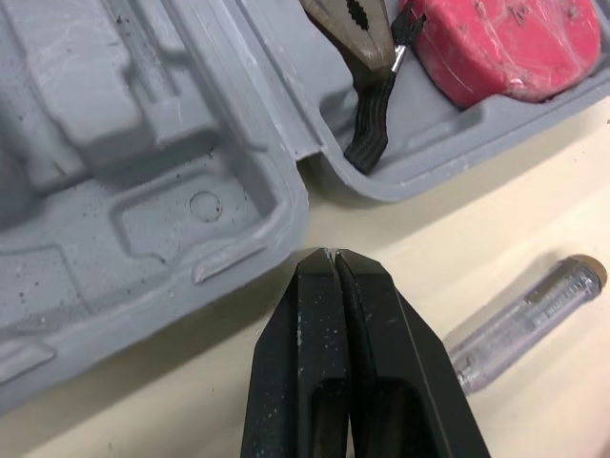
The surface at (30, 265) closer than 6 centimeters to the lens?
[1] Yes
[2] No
2
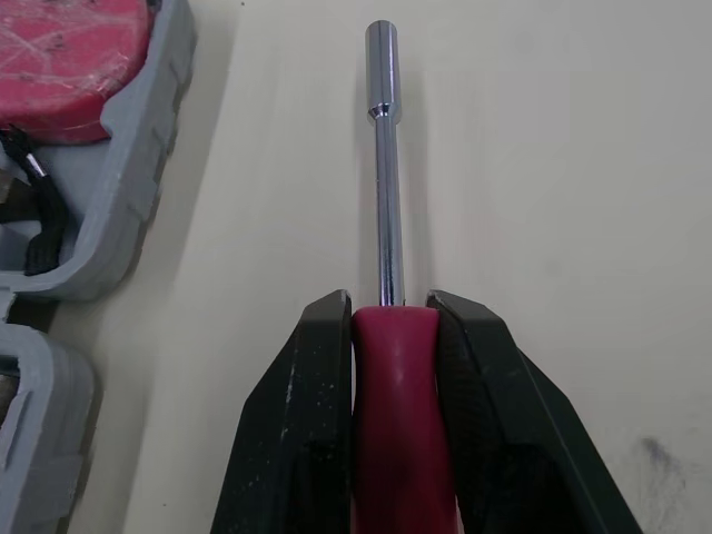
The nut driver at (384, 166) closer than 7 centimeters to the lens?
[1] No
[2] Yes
1
